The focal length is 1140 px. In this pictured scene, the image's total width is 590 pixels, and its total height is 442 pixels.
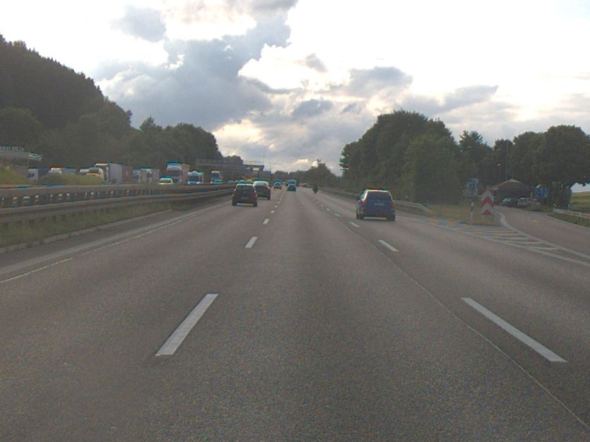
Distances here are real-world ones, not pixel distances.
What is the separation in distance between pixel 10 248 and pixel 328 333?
13.4 meters

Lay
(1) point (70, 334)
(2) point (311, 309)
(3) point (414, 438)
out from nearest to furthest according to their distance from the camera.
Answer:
(3) point (414, 438)
(1) point (70, 334)
(2) point (311, 309)

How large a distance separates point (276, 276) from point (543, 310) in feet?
19.7

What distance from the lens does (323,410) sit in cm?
796

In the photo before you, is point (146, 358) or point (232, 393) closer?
point (232, 393)

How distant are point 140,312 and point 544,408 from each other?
676 centimetres

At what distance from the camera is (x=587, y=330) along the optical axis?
1263 centimetres

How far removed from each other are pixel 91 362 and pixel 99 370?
20.0 inches

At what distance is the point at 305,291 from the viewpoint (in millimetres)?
16675

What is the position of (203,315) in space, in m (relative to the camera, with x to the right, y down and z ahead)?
(-1.07, 1.06, 13.40)

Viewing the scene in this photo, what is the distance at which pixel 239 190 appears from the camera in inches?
2996

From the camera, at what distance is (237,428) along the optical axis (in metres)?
7.35

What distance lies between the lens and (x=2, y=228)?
26.5m

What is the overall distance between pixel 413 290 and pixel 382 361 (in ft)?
23.0

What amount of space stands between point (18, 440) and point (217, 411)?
146cm

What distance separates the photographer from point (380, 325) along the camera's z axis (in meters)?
12.7

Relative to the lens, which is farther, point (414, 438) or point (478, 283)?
point (478, 283)

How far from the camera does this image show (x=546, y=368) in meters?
9.83

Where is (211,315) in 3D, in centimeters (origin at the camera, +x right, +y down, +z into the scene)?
(-98, 107, 1361)

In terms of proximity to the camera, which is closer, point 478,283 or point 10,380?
point 10,380

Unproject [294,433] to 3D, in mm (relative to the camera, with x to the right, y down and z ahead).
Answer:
(-3, 1274, 7225)

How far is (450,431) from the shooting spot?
7.23 meters

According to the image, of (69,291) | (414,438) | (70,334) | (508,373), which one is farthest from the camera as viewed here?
(69,291)
